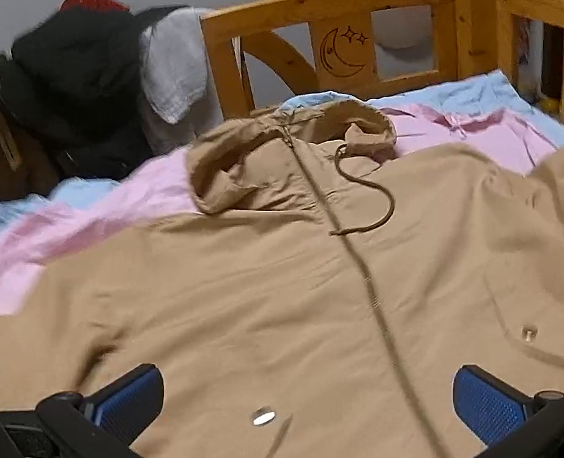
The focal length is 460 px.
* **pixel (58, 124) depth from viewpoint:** 0.94 meters.
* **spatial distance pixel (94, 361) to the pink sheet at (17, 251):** 0.26 meters.
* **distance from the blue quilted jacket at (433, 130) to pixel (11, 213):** Blue quilted jacket not visible.
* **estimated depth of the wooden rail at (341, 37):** 0.77 meters.
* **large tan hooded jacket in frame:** Yes.
